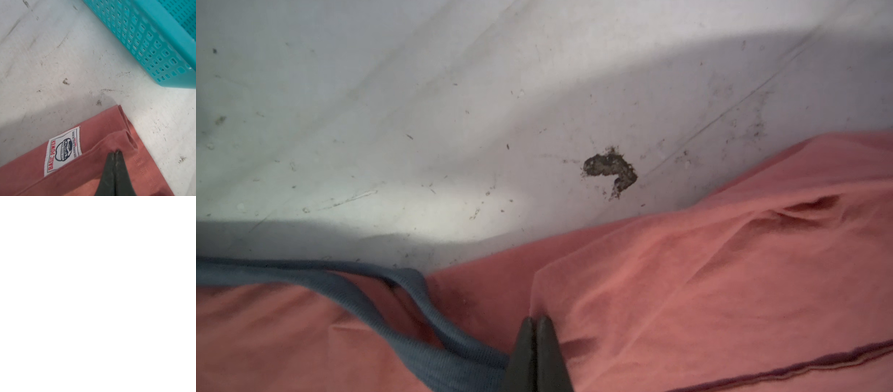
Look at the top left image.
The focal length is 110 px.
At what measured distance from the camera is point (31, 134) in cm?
15.8

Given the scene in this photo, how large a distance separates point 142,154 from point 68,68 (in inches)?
6.28

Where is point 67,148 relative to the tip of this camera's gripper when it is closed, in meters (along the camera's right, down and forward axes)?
(-0.046, 0.000, 0.027)

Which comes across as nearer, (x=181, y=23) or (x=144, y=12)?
(x=144, y=12)

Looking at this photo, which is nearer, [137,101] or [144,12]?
[144,12]

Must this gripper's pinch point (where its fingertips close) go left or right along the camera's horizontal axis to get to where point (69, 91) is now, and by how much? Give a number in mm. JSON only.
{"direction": "left", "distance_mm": 55}

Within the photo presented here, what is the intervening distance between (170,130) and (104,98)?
11.2 centimetres

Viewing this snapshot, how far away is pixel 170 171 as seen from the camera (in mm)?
146

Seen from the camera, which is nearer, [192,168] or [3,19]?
[192,168]

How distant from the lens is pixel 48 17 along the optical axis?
18.7cm

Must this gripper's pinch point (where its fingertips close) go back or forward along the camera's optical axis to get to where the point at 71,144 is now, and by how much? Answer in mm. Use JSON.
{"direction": "forward", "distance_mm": 28}

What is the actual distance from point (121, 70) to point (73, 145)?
0.119 meters

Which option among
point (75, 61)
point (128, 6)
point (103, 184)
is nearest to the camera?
point (103, 184)

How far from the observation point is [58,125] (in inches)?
6.27

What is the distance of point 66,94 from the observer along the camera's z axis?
0.166 meters

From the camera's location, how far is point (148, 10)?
72 mm

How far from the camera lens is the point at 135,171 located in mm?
144

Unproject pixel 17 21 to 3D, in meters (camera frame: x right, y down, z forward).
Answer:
(-0.121, -0.109, 0.186)

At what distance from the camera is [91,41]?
0.587ft

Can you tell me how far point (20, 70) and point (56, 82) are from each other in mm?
52

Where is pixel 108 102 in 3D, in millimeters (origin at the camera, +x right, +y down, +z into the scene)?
(17, 6, 163)

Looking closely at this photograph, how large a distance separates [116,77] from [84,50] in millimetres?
63

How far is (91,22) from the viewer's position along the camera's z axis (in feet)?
0.604

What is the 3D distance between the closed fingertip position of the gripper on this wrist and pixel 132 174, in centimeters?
7.4

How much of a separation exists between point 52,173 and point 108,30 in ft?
0.647

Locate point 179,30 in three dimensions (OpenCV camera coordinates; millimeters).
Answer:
(57, -44, 69)

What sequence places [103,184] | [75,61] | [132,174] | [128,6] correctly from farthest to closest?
[75,61] → [132,174] → [128,6] → [103,184]
